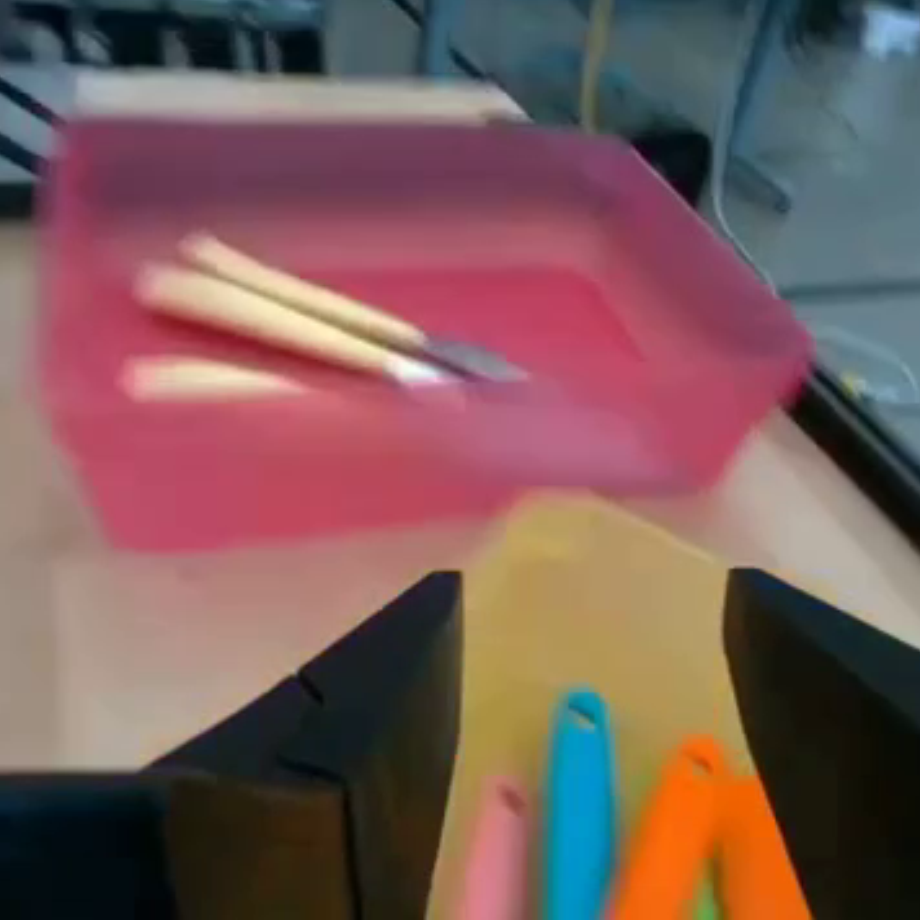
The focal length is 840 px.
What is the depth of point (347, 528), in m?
0.280
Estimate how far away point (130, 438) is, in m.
0.228
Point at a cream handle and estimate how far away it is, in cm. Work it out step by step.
Location: (303, 295)
Opposite edges: (182, 241), (423, 347)
Size in the image = √((423 − 182)² + (347 − 241)²) = 263 px
Actual size ≈ 11.3 cm
Depth = focal length × actual size ÷ size in the image = 840 × 11.3 ÷ 263 = 36.1 cm
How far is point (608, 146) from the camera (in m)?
0.417
